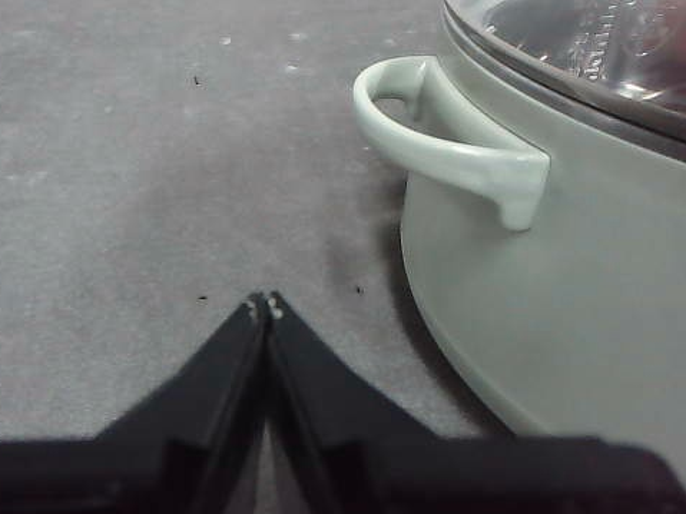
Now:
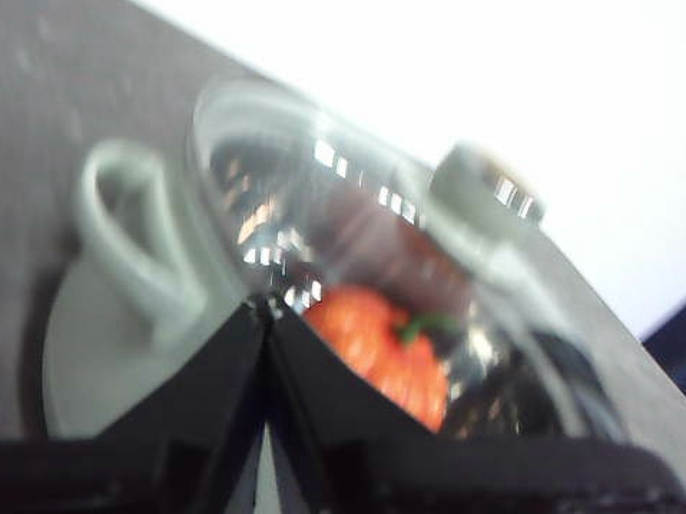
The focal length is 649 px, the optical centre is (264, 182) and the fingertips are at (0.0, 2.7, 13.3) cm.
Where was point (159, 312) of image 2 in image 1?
[497, 184]
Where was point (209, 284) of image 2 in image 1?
[547, 136]
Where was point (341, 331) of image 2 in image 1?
out of view
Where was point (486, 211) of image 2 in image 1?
out of view
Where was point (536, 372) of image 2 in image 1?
out of view
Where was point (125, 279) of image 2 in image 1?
[441, 165]
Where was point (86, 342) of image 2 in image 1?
[445, 262]
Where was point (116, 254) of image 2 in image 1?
[416, 143]
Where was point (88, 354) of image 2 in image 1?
[453, 274]
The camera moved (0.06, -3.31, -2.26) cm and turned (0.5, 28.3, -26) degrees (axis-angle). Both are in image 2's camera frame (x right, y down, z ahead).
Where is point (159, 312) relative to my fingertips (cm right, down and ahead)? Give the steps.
In image 1: (497, 184)
Lens distortion: small
With the camera's turn undone = (497, 184) rotated by (-0.5, -28.3, 26) degrees = (152, 216)
Shift in y = 216 − 312 = -96 px
Pixels from centre = 216 − 182 = 34 px
Depth = (focal length × move down − pixels from centre × move ahead) ÷ shift = (649 × (-3.31) − 34 × (-2.26)) ÷ (-96) = (-2148.19 − (-76.84)) ÷ (-96) = -2071.35 ÷ (-96) = 21.6 cm
Right of the camera = (x − centre x) × depth ÷ focal length = (159 − 264) × 21.6 ÷ 649 = -3.5 cm
Down from the camera = (y − centre y) × depth ÷ focal length = (312 − 182) × 21.6 ÷ 649 = 4.3 cm
Offset = (right, down, depth) − fingertips = (-3.5, 4.3, 21.6) − (0.0, 2.7, 13.3) = (-3.5, 1.6, 8.3) cm
Between the fingers? no
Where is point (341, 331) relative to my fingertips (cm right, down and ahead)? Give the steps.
In image 1: out of view, so can't triangulate
Depth ≈ 29.5 cm
Right of the camera = (x − centre x) × depth ÷ focal length = (341 − 264) × 29.5 ÷ 649 = 3.5 cm
Down from the camera = (y − centre y) × depth ÷ focal length = (331 − 182) × 29.5 ÷ 649 = 6.8 cm
Offset = (right, down, depth) − fingertips = (3.5, 6.8, 29.5) − (0.0, 2.7, 13.3) = (3.5, 4.1, 16.2) cm
Between the fingers? no
